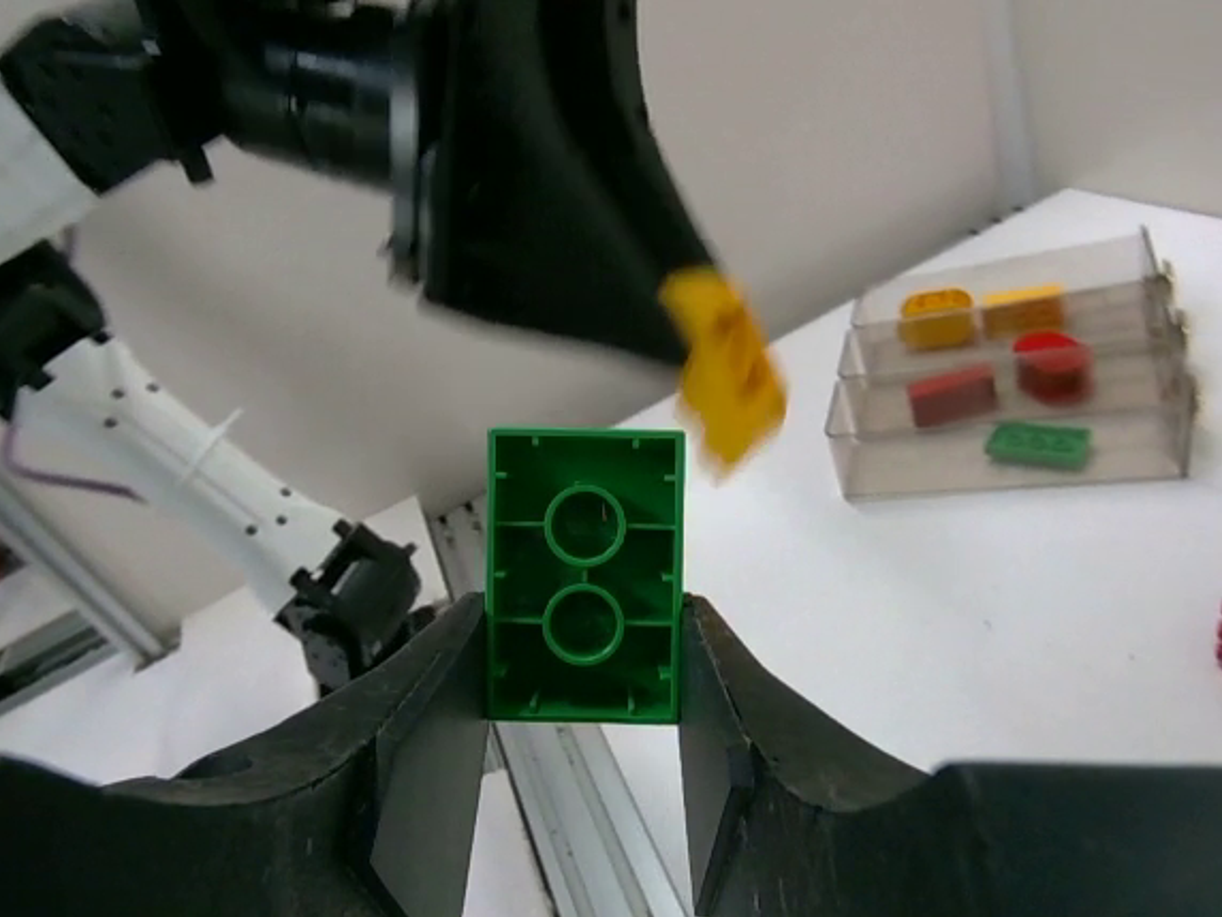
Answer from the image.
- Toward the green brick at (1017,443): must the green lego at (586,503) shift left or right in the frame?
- right
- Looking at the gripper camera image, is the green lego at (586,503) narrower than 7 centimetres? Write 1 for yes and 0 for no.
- 1
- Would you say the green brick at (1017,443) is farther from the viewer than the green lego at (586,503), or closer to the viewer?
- farther
